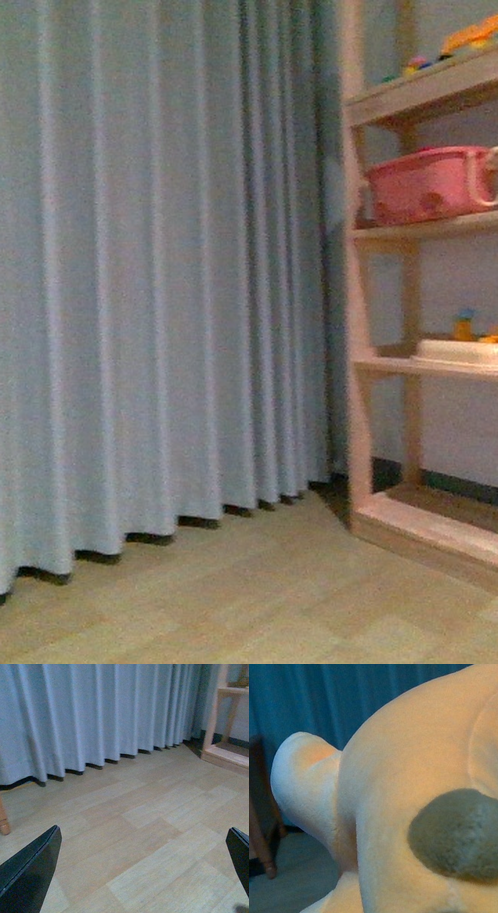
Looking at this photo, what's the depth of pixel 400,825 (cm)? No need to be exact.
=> From the viewpoint of this photo, pixel 400,825 is 7cm away.
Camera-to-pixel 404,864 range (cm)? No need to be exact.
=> The range from the camera to pixel 404,864 is 6cm.
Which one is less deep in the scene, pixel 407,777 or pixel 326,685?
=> Looking at pixel 407,777 and pixel 326,685, what sits nearer the lens is pixel 407,777.
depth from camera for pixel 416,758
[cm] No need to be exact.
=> From the lens, pixel 416,758 is about 8cm away.
